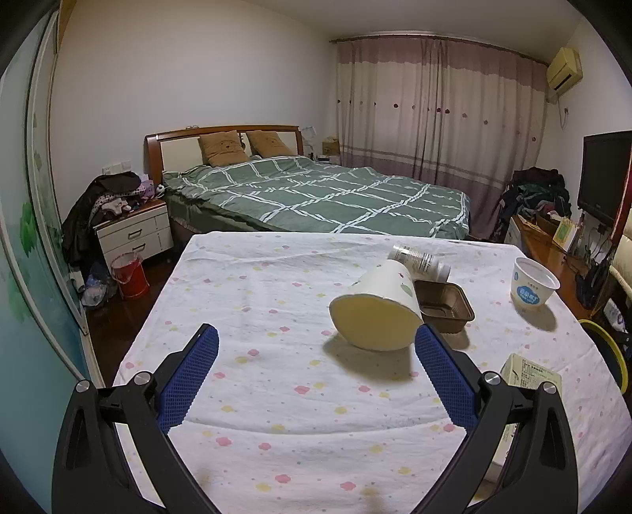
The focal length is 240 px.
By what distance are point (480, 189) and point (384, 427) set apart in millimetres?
3008

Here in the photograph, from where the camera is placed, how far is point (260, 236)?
0.365 metres

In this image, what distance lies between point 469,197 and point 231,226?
264.5cm

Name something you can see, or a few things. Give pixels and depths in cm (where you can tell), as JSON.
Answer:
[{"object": "white bottle", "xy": [419, 258], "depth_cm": 28.3}, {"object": "nightstand", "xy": [134, 233], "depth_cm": 135.9}, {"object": "small carton", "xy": [529, 374]}, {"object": "table", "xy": [257, 276], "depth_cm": 30.2}, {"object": "red bucket", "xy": [130, 272], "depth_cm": 124.2}, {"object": "brown foil tray", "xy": [444, 307], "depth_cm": 26.4}]

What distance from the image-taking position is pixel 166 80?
1.358 m

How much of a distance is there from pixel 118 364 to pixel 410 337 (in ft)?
4.474

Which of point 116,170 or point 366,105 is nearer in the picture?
point 116,170

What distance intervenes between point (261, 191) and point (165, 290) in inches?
47.57

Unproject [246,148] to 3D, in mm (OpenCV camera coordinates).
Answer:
(-679, -1142, 2229)

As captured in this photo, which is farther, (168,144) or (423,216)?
(168,144)

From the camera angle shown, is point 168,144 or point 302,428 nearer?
point 302,428

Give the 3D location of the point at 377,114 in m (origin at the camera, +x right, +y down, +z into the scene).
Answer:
(0.845, -1.924, 2.689)

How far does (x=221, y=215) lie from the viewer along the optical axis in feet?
3.891

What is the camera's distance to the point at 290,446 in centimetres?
12.9

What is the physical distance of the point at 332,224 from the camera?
96.7 cm

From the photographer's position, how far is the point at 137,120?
134.2 cm

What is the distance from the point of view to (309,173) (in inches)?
81.35

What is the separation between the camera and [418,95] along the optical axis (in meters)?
2.276
